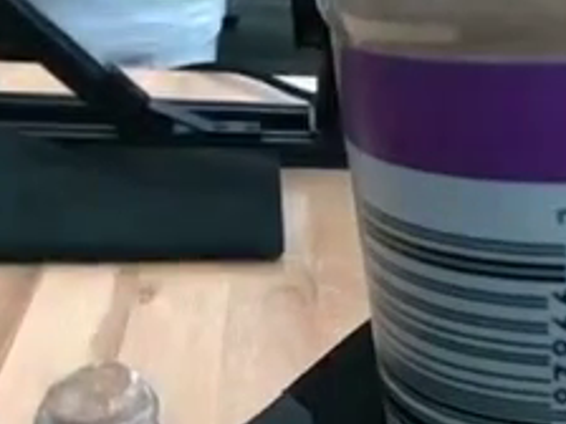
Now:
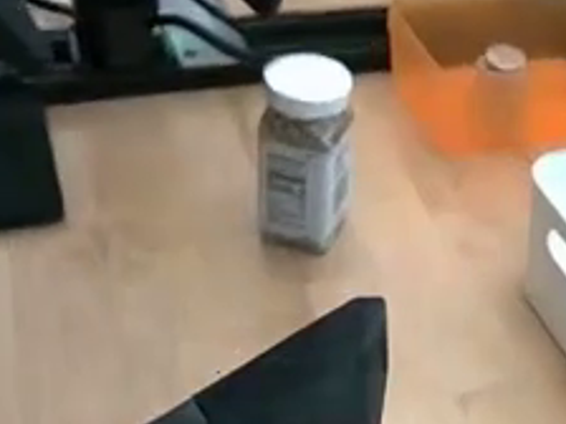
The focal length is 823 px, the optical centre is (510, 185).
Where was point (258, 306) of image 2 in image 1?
hidden
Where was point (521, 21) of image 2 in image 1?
out of view
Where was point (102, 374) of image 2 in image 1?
hidden
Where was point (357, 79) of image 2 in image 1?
out of view
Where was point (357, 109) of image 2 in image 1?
out of view
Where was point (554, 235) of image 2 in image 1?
out of view
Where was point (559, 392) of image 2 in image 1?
out of view
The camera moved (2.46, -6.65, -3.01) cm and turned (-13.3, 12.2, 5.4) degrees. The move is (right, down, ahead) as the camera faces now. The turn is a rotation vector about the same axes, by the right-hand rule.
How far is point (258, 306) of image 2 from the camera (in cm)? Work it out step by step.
Same point in image 1: hidden, so can't triangulate
Depth ≈ 43.8 cm
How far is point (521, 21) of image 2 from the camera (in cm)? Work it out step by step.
Same point in image 1: out of view, so can't triangulate
Depth ≈ 66.8 cm
